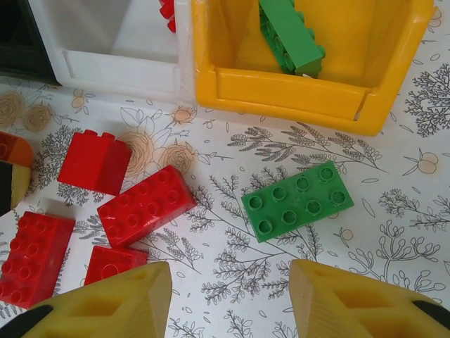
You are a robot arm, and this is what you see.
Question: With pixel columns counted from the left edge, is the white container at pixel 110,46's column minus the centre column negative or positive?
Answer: Negative.

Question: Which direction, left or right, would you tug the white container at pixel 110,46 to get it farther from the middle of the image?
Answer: Left.

